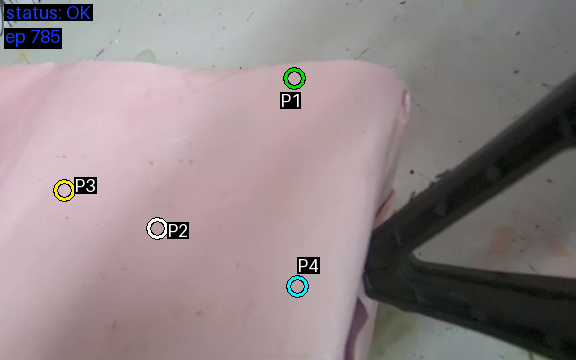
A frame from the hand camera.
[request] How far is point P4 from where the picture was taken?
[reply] 9.5 centimetres
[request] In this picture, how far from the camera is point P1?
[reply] 13.2 centimetres
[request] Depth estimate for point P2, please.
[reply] 10.7 centimetres
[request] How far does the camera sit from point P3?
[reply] 12.5 centimetres
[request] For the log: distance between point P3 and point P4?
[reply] 9.0 centimetres
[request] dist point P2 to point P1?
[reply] 6.7 centimetres
